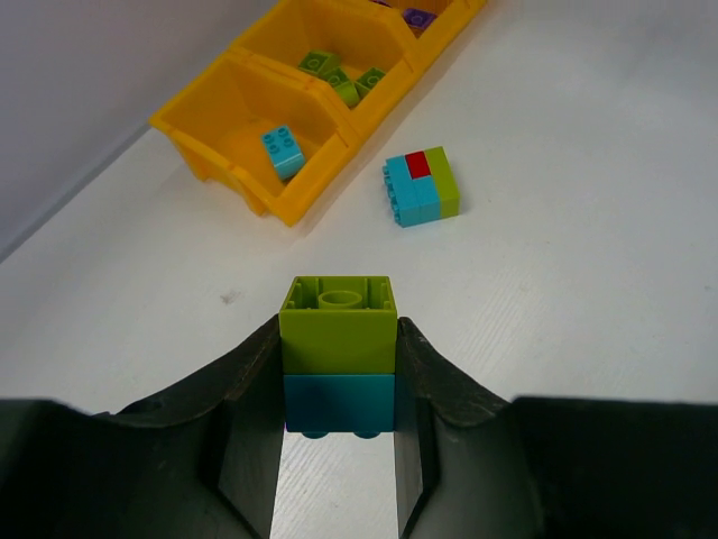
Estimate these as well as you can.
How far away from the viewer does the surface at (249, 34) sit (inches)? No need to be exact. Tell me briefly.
The surface at (249, 34) lies at roughly 19 inches from the camera.

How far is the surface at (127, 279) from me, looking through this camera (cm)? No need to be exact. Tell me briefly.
Seen from the camera, the surface at (127, 279) lies at a depth of 45 centimeters.

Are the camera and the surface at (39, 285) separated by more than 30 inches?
No.

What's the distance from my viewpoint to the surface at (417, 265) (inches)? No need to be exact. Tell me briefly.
Seen from the camera, the surface at (417, 265) lies at a depth of 16 inches.

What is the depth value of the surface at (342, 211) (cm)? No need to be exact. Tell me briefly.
From where the picture was taken, the surface at (342, 211) is about 45 centimeters away.

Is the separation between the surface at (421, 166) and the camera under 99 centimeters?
Yes.

